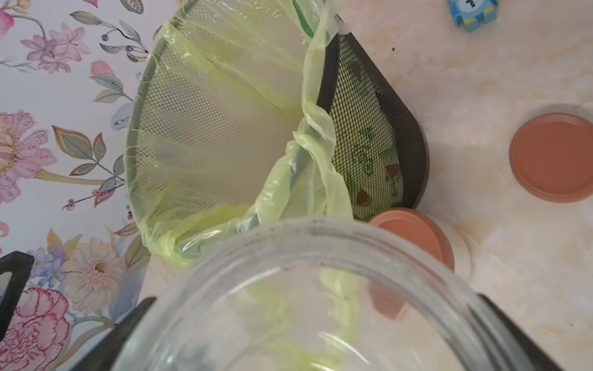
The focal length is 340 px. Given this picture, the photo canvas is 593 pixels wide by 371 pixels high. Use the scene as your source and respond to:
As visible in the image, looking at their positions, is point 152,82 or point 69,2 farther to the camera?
point 69,2

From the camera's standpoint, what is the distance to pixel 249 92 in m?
0.383

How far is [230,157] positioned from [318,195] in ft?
0.692

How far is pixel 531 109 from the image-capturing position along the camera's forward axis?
0.351 m

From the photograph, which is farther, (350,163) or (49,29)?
(49,29)

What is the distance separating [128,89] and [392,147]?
0.597 meters

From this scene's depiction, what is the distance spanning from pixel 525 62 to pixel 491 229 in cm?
18.2

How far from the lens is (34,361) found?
0.677 m

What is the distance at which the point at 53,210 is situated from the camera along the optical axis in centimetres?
64.9

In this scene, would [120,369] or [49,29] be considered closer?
[120,369]

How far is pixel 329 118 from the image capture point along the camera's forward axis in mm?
183

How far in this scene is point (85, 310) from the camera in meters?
0.724

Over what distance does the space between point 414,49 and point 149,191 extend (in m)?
0.372

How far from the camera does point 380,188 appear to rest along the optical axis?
12.41 inches

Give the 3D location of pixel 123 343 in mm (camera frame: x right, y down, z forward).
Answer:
(-40, 33, 86)

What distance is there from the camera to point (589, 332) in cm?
30.7

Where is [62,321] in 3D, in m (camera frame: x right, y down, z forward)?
(-0.435, 0.229, 0.697)

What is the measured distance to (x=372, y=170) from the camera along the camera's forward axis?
0.293 m

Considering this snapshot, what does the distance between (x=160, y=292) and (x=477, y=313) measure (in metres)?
0.713

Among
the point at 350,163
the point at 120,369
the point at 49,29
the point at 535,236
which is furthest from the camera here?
the point at 49,29

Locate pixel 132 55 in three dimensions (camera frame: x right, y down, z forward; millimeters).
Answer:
(-342, -258, 692)

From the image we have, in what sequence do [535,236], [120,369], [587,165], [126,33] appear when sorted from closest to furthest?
[120,369] → [587,165] → [535,236] → [126,33]

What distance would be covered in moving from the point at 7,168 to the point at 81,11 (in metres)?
0.286
